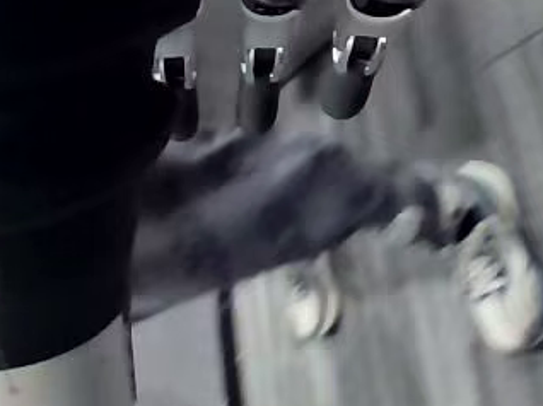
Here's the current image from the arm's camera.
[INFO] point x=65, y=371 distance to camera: 6.0 centimeters
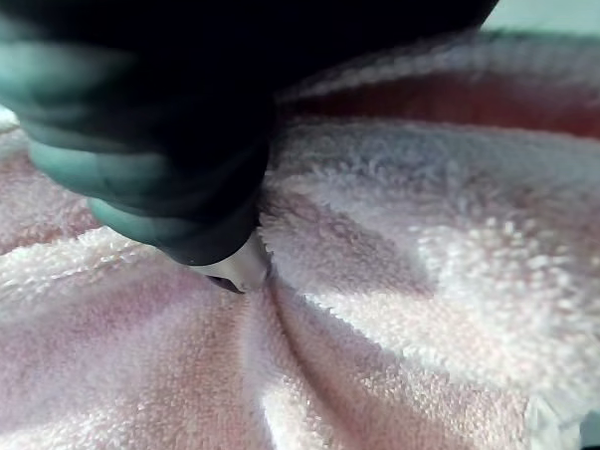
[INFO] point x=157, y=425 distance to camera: 8.8 centimeters
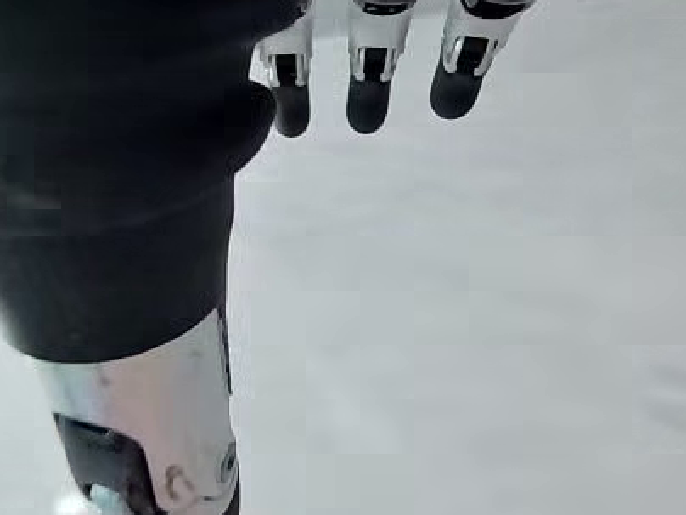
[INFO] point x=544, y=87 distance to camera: 36.8 centimeters
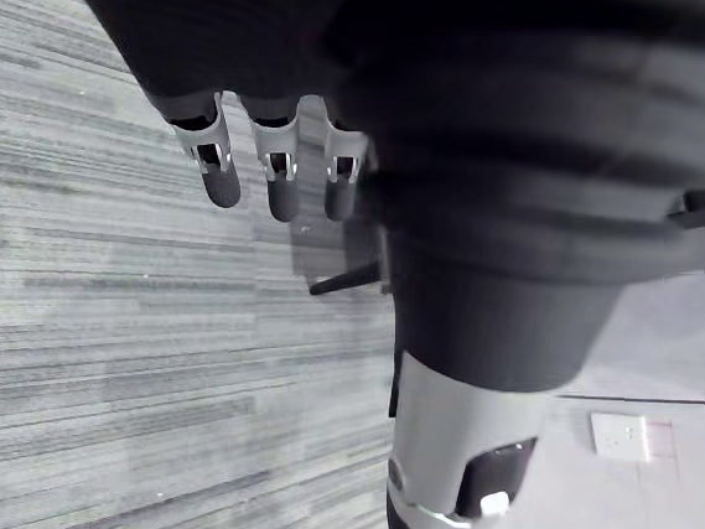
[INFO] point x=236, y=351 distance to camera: 66.6 centimeters
